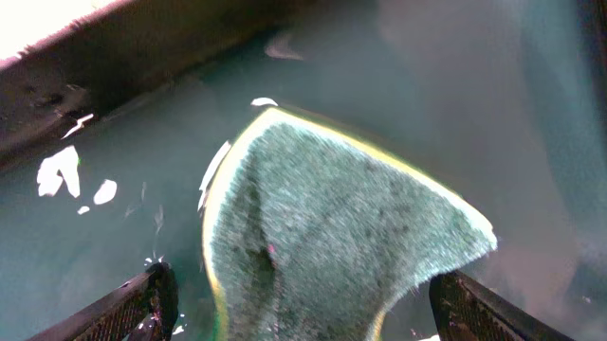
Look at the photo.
> In the gripper frame, what is the left/right and up/down move toward the glossy black tray at (134, 170)? (Unit: centimetres)
Go 5.0 centimetres to the left and 3.2 centimetres up.
> How far in the gripper's pointing direction does the glossy black tray at (134, 170) lie beyond the fingertips? (Unit: centimetres)
1.2 centimetres in the pointing direction.
